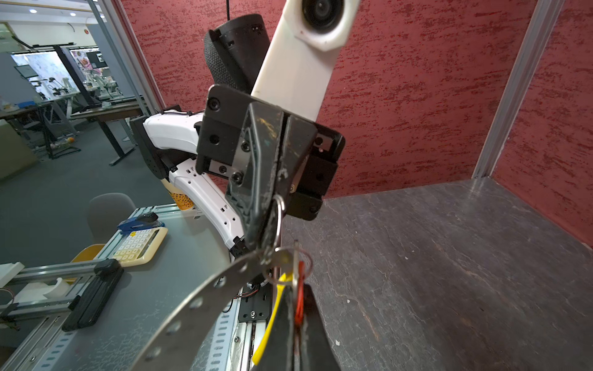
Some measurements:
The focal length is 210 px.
shallower of the point at column 252, row 99 and the point at column 353, row 259 = The point at column 252, row 99.
camera depth of the point at column 86, row 329 = 18.8 in.
Euclidean distance the point at column 252, row 99 to the point at column 426, row 224 = 24.5 in.
Distance (the point at column 255, row 58, the point at column 112, row 25) = 21.5 in.
the point at column 477, row 100 vs the point at column 112, row 25 nearer camera = The point at column 112, row 25.
straight-line distance the point at column 353, row 259 to the point at column 86, row 329 = 25.3 in.
